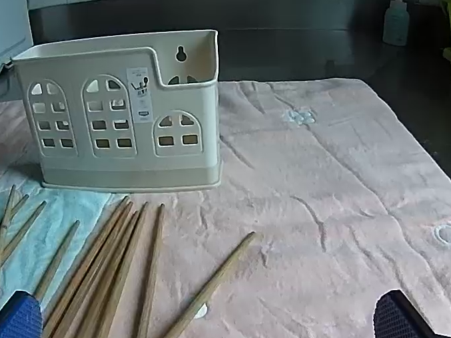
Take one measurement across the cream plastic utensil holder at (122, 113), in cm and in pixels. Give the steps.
Real span ≈ 15.8 cm
Opposite edges: (114, 36), (124, 191)
Span in pixels = √((124 - 114)² + (191 - 36)²) = 155 px
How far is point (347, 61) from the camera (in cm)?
82.5
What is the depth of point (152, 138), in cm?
38.1
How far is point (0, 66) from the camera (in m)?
0.91
